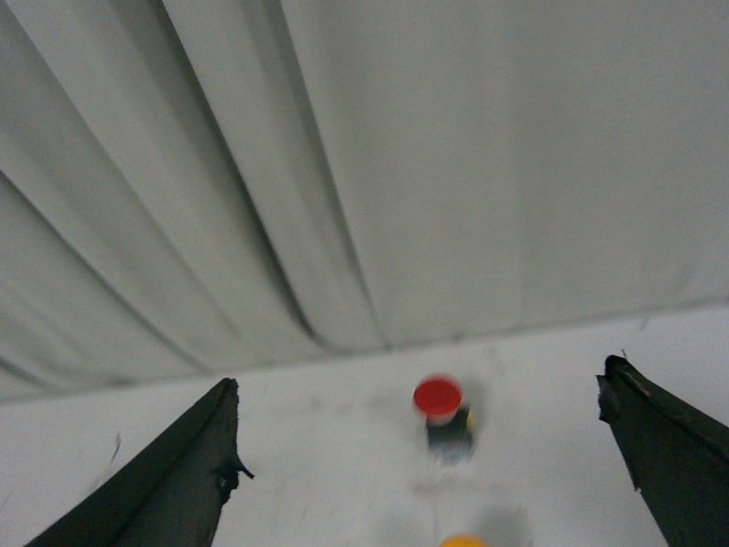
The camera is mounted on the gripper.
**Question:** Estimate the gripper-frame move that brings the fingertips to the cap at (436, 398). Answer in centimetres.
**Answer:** Right 4.7 centimetres, then down 18.5 centimetres, then forward 18.1 centimetres.

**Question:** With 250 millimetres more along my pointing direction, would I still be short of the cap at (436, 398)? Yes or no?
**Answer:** No.

